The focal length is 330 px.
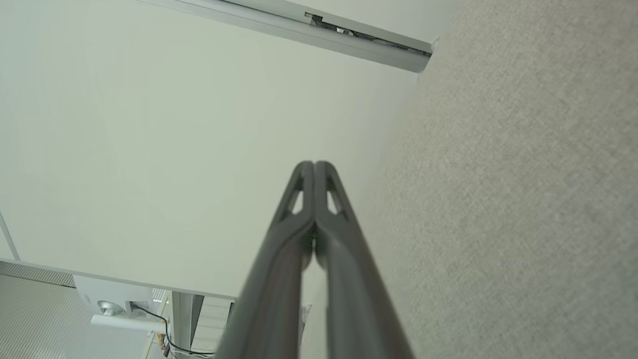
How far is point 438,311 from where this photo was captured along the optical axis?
0.25 meters

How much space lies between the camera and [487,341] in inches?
7.87

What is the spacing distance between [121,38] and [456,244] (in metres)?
0.71

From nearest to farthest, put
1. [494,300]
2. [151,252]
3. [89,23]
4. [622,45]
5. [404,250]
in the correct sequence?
[622,45] → [494,300] → [404,250] → [89,23] → [151,252]

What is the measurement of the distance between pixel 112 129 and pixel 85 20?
0.820ft

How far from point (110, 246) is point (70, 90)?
535 mm

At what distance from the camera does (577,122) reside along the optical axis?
0.539ft

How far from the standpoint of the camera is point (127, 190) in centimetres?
89.7

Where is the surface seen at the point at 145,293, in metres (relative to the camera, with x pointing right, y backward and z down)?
(-0.770, -1.500, 0.501)

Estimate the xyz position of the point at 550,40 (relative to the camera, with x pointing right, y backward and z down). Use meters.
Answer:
(0.139, -0.191, -0.083)

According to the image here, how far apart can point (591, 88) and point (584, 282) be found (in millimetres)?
94

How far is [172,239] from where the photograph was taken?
1.03 meters

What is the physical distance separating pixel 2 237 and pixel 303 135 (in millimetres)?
1016

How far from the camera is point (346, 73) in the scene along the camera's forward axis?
68.8cm

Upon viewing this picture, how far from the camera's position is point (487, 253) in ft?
0.69

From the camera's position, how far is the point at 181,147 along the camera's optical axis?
808 mm

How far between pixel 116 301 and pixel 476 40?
1.81 m

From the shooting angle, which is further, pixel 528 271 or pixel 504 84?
pixel 504 84

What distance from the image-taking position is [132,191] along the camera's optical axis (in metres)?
0.90

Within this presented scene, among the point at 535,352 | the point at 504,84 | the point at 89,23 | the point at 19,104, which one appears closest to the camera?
the point at 535,352

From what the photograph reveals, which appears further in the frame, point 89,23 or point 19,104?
point 19,104

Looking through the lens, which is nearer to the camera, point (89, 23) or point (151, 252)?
point (89, 23)

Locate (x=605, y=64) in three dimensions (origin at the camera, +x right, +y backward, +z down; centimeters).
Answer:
(14.0, -15.4, -5.6)
